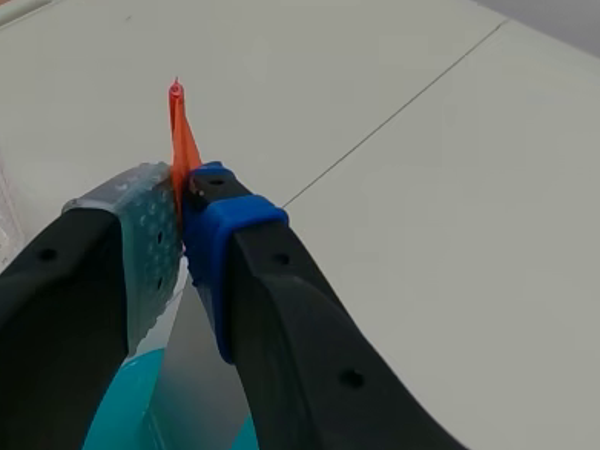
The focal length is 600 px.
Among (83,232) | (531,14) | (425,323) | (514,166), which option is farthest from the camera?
(531,14)

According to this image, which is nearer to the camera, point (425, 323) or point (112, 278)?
point (112, 278)

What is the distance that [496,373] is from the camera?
0.294 meters

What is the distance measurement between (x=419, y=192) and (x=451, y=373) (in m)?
0.107

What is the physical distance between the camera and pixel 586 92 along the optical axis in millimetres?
414

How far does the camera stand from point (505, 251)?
33.4 centimetres

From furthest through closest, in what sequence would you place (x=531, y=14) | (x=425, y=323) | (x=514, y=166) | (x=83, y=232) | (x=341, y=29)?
(x=531, y=14) → (x=341, y=29) → (x=514, y=166) → (x=425, y=323) → (x=83, y=232)

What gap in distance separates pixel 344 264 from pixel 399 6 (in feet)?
0.785

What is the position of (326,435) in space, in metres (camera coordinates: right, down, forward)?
(0.002, 0.021, 0.061)

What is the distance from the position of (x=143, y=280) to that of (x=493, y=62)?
0.377m

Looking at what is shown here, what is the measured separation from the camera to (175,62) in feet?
1.326

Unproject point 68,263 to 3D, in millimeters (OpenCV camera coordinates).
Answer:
(-34, 6, 85)

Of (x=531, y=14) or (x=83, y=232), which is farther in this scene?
(x=531, y=14)

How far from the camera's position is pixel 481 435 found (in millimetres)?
276

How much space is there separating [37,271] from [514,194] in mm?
320

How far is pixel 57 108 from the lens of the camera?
371 millimetres

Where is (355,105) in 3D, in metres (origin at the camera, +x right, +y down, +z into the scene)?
(0.035, -0.078, 0.392)

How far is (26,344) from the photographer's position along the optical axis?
0.245 ft

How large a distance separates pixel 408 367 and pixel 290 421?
0.230 m

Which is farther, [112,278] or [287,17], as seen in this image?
[287,17]

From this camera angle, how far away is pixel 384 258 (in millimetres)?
325

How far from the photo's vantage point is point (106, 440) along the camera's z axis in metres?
0.226

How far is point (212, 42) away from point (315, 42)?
0.243ft
